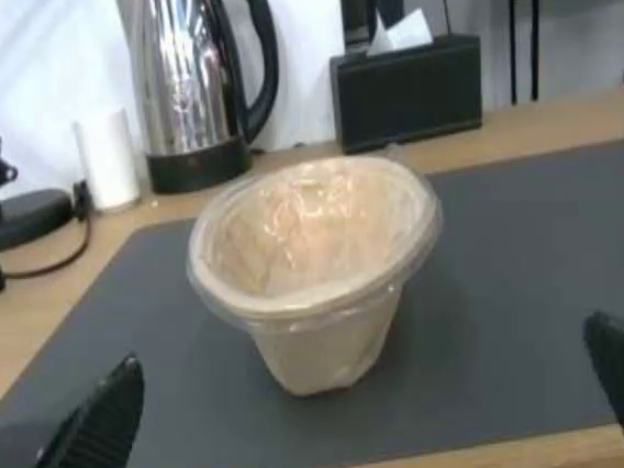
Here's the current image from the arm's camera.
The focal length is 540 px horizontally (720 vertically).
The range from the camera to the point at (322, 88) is 0.836 meters.
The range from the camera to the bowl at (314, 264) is 0.378 meters.
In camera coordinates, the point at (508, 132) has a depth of 0.705 meters.
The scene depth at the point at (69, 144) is 0.855 meters.
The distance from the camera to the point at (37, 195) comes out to 0.731 meters.
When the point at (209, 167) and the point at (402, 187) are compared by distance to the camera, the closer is the point at (402, 187).
